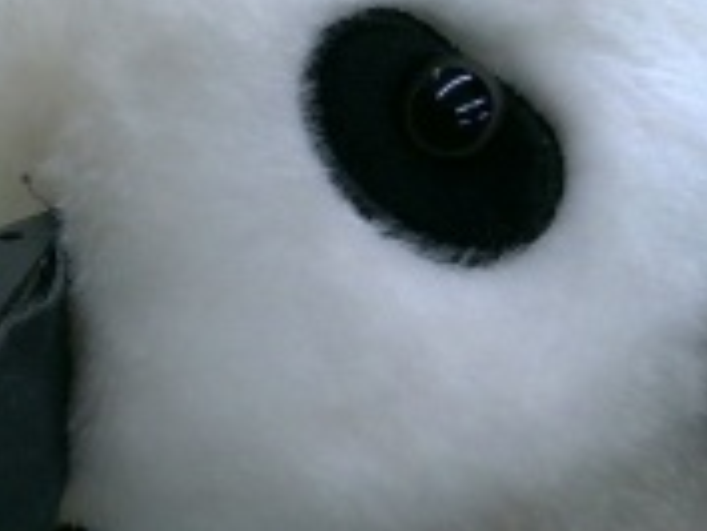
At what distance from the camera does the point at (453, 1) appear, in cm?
Around 9.0 cm.

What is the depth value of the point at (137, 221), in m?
The point at (137, 221) sits about 0.097 m away.

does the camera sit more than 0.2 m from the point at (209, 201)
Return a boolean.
False

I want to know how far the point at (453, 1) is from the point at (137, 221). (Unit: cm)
Looks like 4.2 cm.

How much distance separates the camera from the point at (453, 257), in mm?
That's 96 mm.

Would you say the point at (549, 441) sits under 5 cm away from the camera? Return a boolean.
False

